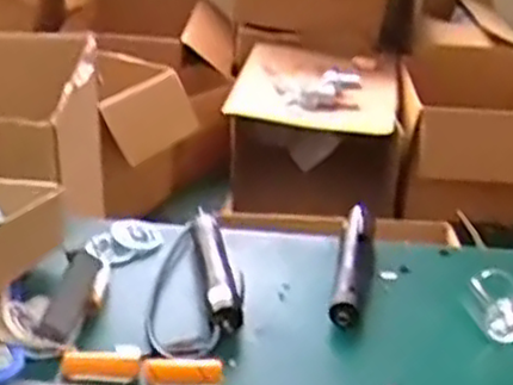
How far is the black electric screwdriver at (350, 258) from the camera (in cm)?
95.4
